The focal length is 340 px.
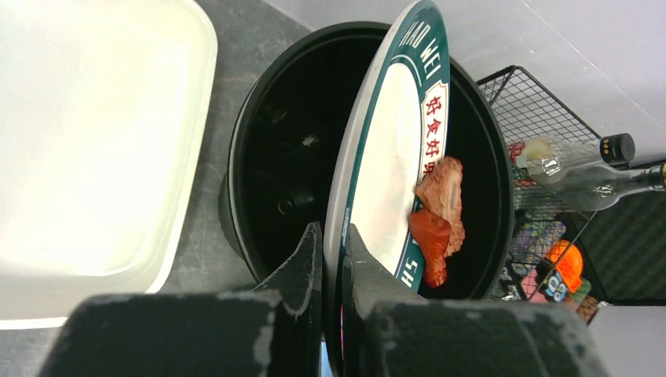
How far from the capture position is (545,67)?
478 mm

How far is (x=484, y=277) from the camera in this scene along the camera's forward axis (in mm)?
282

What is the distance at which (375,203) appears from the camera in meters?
0.213

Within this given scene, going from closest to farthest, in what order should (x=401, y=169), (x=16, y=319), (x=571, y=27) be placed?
(x=401, y=169) < (x=16, y=319) < (x=571, y=27)

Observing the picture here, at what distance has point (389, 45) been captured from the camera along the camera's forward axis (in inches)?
5.11

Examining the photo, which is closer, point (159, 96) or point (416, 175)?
point (416, 175)

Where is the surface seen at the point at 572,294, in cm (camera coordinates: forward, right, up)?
(69.4, 48.1, -21.4)

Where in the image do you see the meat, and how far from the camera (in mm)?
(441,204), 238 mm

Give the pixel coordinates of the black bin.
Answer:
[275, 157]

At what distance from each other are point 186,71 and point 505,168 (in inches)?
15.24

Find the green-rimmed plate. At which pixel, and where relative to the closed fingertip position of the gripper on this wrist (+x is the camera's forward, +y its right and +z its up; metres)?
[393, 149], offset (0.071, 0.037, 0.045)

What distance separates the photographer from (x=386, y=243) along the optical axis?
0.781 feet

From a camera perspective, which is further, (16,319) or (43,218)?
(43,218)

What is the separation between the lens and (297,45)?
8.69 inches

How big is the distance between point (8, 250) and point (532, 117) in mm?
704

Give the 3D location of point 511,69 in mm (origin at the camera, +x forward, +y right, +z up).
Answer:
(377, 193, 135)

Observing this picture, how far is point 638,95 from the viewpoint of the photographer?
1.564 ft

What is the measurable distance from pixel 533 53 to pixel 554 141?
12.7cm

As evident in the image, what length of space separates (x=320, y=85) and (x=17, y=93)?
33.4cm

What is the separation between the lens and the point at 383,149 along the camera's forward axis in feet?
0.680
